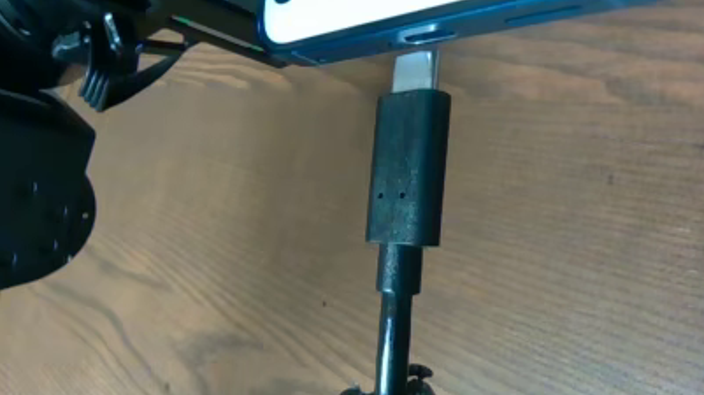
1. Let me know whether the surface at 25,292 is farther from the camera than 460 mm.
yes
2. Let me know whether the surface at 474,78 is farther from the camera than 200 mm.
yes
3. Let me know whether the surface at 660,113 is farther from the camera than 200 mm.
yes
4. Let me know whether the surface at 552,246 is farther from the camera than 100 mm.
yes
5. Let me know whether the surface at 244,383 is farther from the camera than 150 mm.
yes
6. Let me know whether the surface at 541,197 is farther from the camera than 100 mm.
yes
